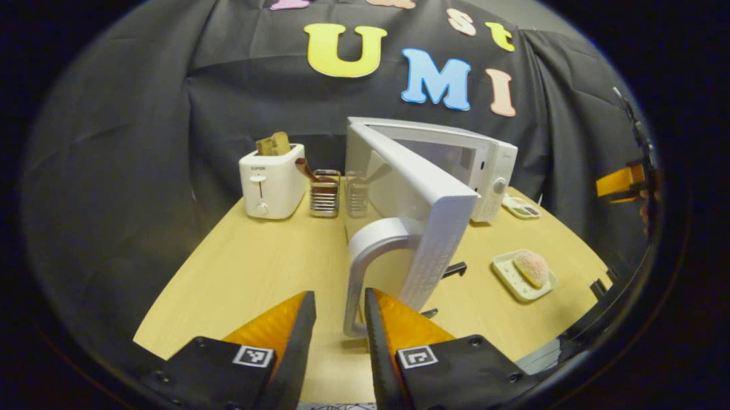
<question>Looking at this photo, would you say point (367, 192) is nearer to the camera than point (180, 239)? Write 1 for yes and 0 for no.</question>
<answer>1</answer>
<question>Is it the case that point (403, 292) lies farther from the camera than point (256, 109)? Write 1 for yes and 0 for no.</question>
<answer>0</answer>
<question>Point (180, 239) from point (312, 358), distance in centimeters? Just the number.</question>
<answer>74.3</answer>
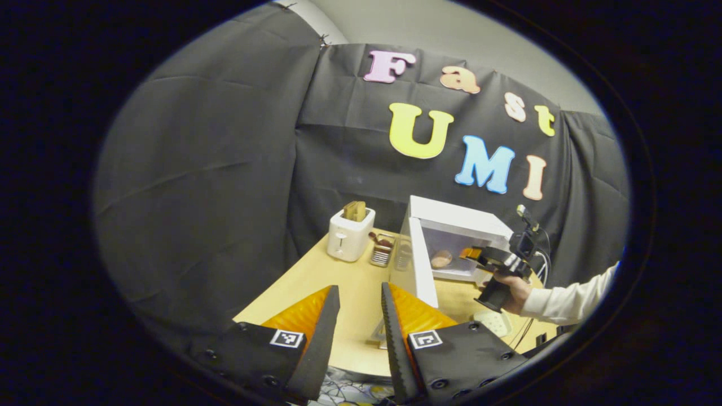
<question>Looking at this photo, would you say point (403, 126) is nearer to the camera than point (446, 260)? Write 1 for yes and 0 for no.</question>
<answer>0</answer>
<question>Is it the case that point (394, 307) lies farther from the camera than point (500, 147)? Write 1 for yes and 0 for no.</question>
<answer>0</answer>
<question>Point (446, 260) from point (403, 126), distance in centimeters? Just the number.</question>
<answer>76.2</answer>
